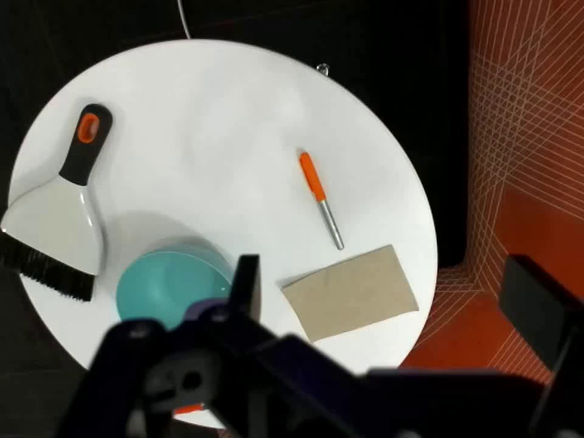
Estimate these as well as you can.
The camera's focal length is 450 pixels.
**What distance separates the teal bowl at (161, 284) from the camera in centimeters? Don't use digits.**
sixty-four centimetres

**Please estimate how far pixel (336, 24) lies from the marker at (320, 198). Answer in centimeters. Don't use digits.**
seventy-eight centimetres

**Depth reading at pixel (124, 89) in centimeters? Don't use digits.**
fifty-three centimetres

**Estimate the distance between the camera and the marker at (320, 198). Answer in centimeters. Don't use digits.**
fifty-seven centimetres

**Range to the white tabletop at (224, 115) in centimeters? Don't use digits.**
fifty-four centimetres

